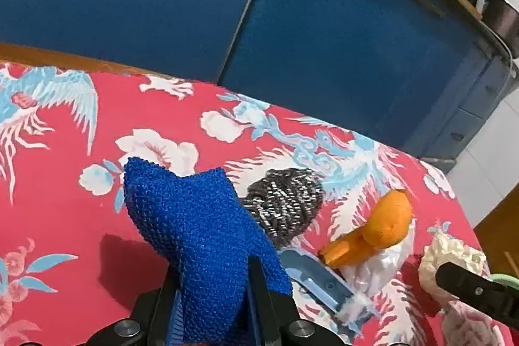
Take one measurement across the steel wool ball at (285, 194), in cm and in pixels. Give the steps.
Real span ≈ 4.1 cm
Edge pixels: (266, 171), (309, 225)
Span in the image = √((309 − 266)² + (225 − 171)²) = 69 px
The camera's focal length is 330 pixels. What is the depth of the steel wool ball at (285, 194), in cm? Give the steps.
Depth = focal length × real span / span in the image = 330 × 4.1 / 69 = 19.6 cm
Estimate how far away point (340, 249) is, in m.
0.175
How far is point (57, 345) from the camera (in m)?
0.123
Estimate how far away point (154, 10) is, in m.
0.409
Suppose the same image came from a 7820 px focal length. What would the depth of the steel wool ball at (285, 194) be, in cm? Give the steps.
Depth = focal length × real span / span in the image = 7820 × 4.1 / 69 = 464.7 cm
